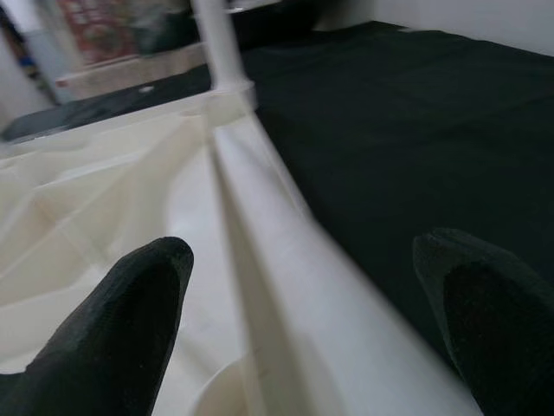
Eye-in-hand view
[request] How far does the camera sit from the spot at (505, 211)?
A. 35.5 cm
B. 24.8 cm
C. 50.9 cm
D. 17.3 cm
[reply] B
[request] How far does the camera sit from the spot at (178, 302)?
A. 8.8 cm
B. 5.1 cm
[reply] A
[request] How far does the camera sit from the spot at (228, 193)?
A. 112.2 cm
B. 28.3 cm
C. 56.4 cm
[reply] B
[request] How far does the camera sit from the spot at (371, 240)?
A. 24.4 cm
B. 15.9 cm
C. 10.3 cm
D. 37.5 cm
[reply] A
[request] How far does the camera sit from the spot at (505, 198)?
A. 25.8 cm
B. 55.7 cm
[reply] A
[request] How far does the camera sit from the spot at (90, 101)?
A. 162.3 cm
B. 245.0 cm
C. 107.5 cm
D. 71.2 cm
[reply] D
